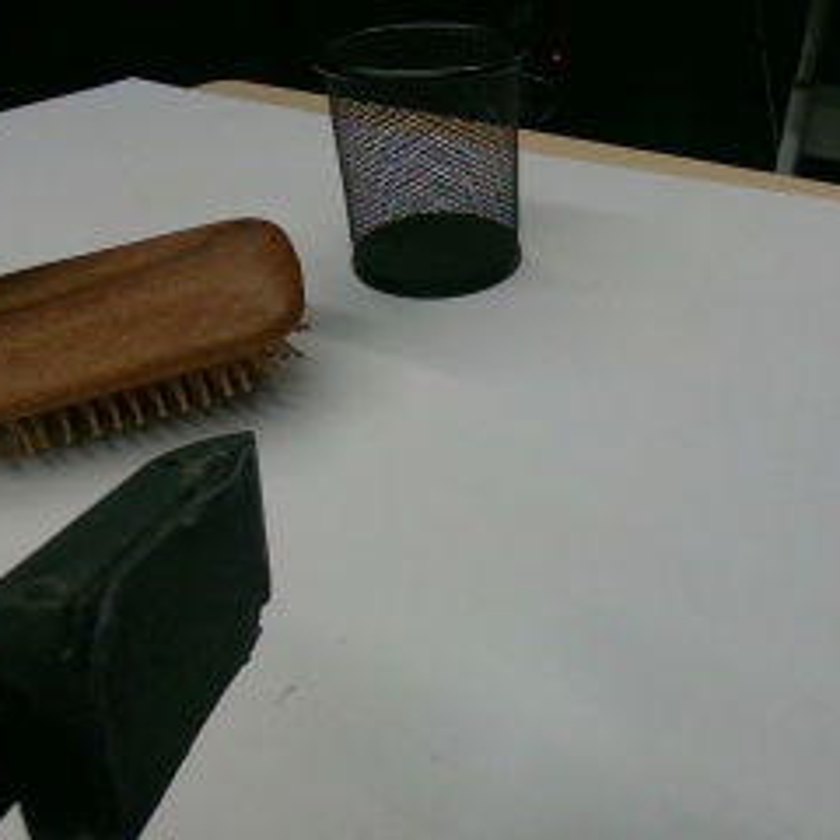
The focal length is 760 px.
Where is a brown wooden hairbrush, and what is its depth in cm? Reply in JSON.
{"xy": [127, 334], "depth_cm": 25.0}
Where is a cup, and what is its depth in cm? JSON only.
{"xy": [421, 78], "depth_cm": 28.3}
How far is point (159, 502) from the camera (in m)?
0.071
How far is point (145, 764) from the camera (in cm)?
6.3
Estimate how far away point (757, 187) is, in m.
0.496
